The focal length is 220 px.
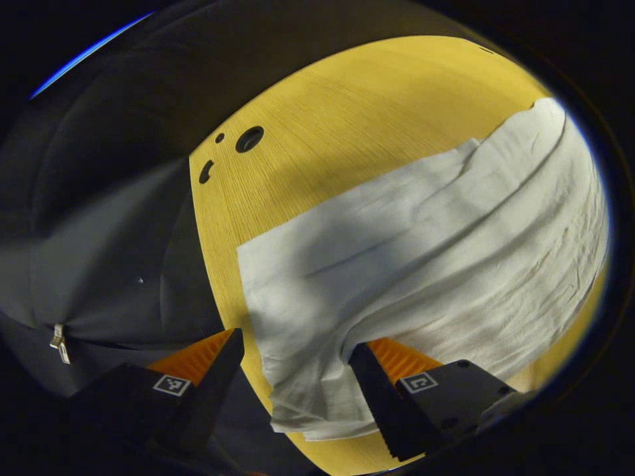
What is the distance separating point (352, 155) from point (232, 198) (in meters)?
0.16

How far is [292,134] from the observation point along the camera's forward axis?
0.816 ft

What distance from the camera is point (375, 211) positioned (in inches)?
6.60

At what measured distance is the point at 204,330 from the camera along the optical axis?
42.6 cm

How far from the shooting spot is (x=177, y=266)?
1.295 feet

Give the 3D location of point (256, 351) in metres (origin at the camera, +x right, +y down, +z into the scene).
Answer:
(-0.058, 0.131, 0.179)

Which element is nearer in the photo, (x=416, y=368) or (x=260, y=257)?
(x=416, y=368)

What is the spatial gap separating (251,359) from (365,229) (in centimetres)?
18.6

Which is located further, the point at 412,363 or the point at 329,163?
the point at 329,163

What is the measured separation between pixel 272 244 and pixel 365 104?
227mm

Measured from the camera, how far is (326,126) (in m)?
0.23

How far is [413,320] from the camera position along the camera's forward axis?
12.6cm

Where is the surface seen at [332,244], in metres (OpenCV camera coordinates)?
(0.013, 0.006, 0.176)

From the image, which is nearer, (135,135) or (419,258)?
(419,258)

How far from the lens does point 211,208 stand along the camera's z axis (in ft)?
0.90

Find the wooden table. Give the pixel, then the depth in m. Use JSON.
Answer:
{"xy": [345, 119], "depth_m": 0.220}

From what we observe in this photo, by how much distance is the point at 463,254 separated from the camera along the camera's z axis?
125mm

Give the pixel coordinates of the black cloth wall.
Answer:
(94,217)
